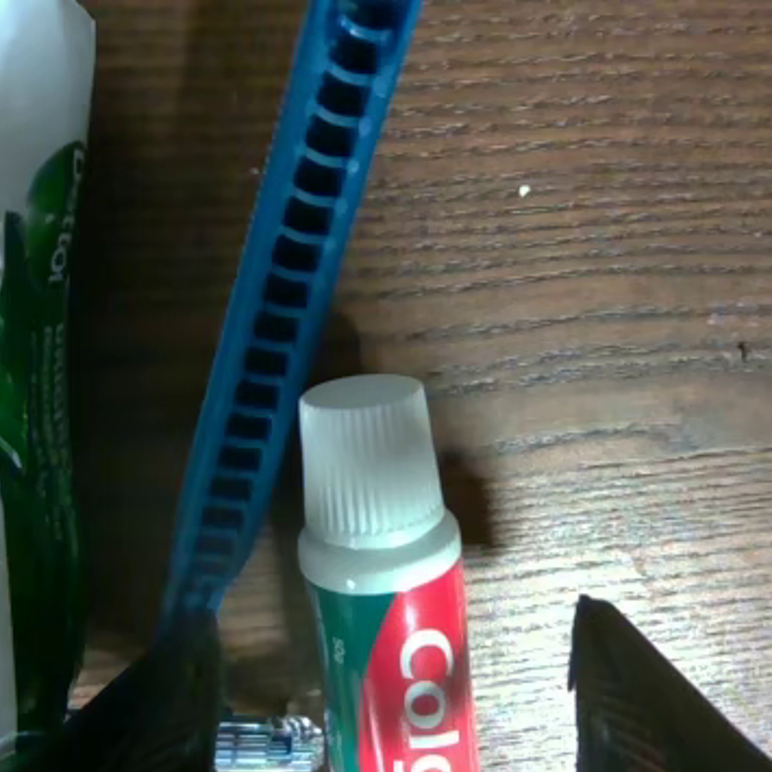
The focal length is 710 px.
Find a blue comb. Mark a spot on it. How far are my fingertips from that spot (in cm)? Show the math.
Where the fingertips would meet: pixel (368, 648), depth ≈ 9.5 cm
Blue comb: pixel (355, 40), depth ≈ 8.2 cm
Ahead = object depth - fingertip depth = 8.2 - 9.5 = -1.3 cm
Right of the fingertips ≈ -0.1 cm
Down from the fingertips ≈ -7.6 cm
Total distance = √(ahead² + right² + down²) = √((-1.3)² + (-0.1)² + (-7.6)²) = 7.7 cm
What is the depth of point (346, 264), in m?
0.098
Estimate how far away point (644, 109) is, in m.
0.099
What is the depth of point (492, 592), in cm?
11.2
